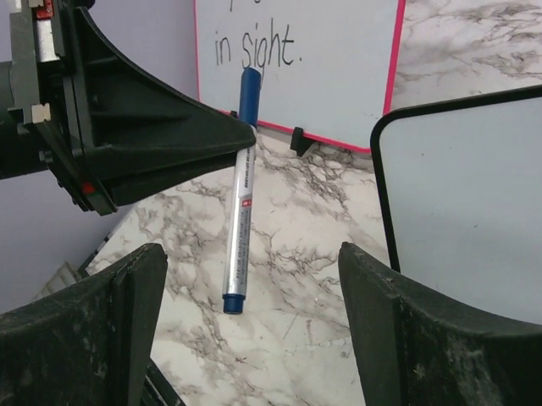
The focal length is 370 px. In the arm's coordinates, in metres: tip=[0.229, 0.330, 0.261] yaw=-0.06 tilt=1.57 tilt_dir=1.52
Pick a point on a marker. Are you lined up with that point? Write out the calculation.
Marker: pixel (240, 220)
Spot straight below the gripper: (393, 387)
Error right in the image ≈ -0.009 m
Error up in the image ≈ 0.024 m
Image right, in the arm's axes = (cos(yaw), sin(yaw)) = (cos(-0.06), sin(-0.06)) = (0.998, -0.060)
Image up, in the arm's axes = (-sin(yaw), cos(yaw)) = (0.060, 0.998)
Move = error right * image right + error up * image up = -0.009 * (0.998, -0.060) + 0.024 * (0.060, 0.998) = (-0.008, 0.024) m
Target = tip + move = (0.229, 0.330) + (-0.008, 0.024) = (0.221, 0.354) m
Distance to move = sqrt((-0.008)^2 + 0.024^2) = 0.025 m
Lined up (within 0.02 m)? 0.025 >= 0.02, so no
